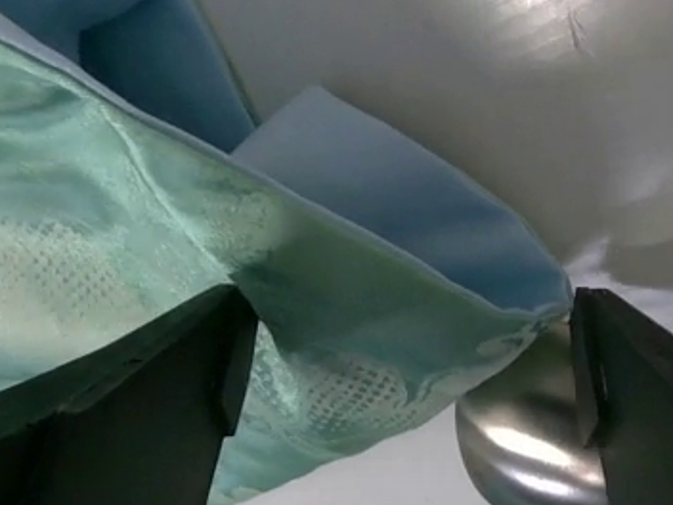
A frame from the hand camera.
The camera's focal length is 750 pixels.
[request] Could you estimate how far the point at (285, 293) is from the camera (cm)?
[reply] 13.3 cm
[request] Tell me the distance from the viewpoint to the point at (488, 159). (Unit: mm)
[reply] 153 mm
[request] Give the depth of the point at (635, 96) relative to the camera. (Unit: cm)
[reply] 12.9 cm
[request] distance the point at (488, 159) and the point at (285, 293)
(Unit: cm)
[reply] 5.2 cm
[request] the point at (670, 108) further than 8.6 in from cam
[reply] No
